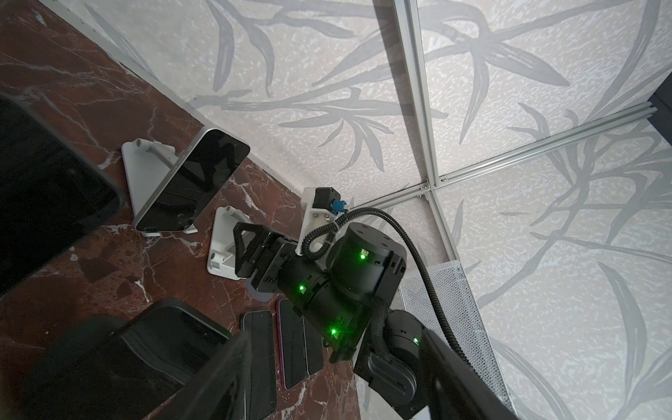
### Has the point at (x=91, y=336) got more than 50 centimeters of space between it and the camera?
No

### How much farther off is the point at (x=332, y=121) than the point at (x=282, y=250)?
26.5 centimeters

### What's the z-distance of the point at (x=431, y=72) from the camera?
47.5 centimeters

